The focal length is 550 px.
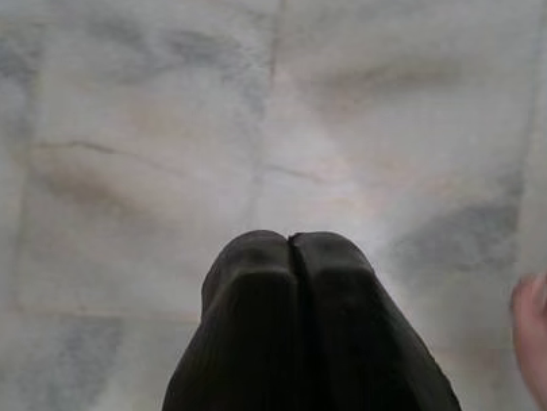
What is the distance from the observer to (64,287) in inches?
25.12

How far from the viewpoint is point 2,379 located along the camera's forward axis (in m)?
0.628

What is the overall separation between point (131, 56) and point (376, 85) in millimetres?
298

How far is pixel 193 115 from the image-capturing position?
0.657 meters

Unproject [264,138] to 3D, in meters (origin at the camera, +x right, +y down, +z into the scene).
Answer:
(-0.012, -0.080, 0.657)

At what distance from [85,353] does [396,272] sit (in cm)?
37.8

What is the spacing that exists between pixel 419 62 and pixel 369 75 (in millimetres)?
63

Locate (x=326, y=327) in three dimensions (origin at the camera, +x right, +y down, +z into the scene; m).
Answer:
(0.006, 0.014, 0.065)

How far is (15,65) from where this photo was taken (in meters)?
0.658

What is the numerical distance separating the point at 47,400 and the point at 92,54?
0.414m

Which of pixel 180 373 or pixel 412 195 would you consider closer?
pixel 180 373

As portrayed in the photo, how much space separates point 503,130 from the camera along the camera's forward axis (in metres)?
0.670

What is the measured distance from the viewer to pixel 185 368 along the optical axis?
6.4 centimetres

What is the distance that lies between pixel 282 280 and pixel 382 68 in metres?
0.637

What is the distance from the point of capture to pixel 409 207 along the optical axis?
658 millimetres

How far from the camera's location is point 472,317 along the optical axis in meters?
0.652

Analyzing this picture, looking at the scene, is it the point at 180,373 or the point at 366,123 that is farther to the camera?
the point at 366,123

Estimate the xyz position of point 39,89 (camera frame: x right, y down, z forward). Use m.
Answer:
(-0.284, -0.140, 0.656)

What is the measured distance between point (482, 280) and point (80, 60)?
0.552 meters

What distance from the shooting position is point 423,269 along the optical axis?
0.653 metres
